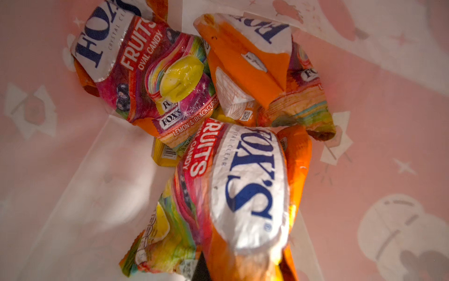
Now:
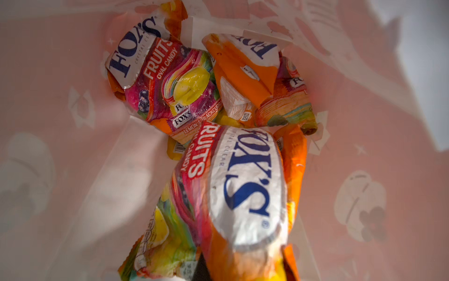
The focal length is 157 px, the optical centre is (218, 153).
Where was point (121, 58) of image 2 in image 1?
[89, 42]
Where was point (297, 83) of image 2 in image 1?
[310, 77]
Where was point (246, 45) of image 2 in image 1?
[248, 26]
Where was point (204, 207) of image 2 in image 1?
moved
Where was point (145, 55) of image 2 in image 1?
[121, 39]
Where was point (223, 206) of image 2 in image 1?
moved
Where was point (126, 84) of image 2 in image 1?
[98, 76]
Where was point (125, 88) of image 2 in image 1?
[97, 81]
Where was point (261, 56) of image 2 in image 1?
[268, 40]
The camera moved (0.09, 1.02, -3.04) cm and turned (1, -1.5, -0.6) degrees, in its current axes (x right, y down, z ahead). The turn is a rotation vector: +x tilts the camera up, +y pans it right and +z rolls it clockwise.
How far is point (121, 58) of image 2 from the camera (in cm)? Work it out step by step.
Match in image 1: (89, 42)
Lens distortion: small, but non-square pixels can throw off triangulation
Estimated depth ≈ 15.5 cm
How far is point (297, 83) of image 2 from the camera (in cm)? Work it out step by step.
Match in image 1: (310, 77)
Lens distortion: small, but non-square pixels can throw off triangulation
Estimated depth ≈ 15.0 cm
